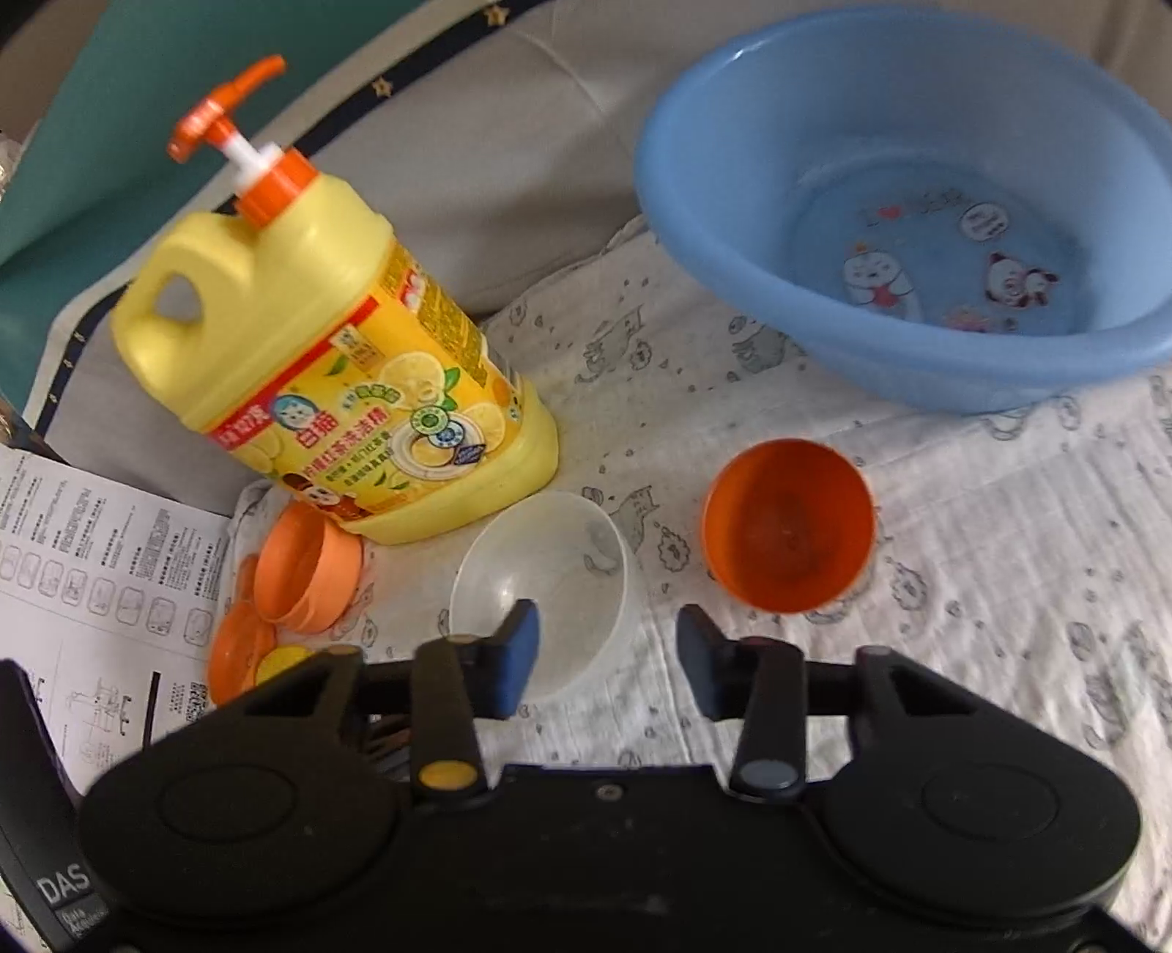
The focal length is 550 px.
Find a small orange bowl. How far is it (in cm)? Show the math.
Position in the image: (788, 525)
Endpoints: (782, 613), (794, 438)
Size in pixels = √((794 - 782)² + (613 - 438)²) = 175 px
Actual size ≈ 6.5 cm
Depth = focal length × actual size / size in pixels = 550 × 6.5 / 175 = 20.4 cm
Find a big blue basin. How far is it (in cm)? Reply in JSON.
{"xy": [916, 213], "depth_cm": 24.7}
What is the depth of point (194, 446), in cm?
44.5
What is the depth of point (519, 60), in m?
0.25
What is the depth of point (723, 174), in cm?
24.0
